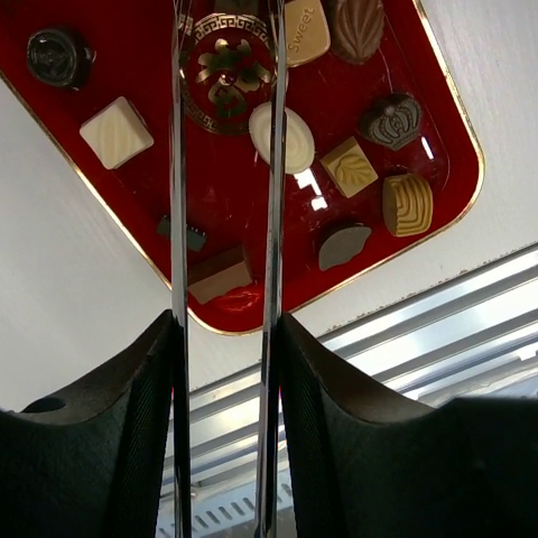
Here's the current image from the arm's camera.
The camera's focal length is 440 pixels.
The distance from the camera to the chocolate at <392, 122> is 20.2 centimetres.
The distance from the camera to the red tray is 20.1 centimetres.
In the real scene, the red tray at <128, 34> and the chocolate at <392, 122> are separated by 12.9 centimetres, point to point.
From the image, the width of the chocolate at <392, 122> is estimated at 2.5 centimetres.
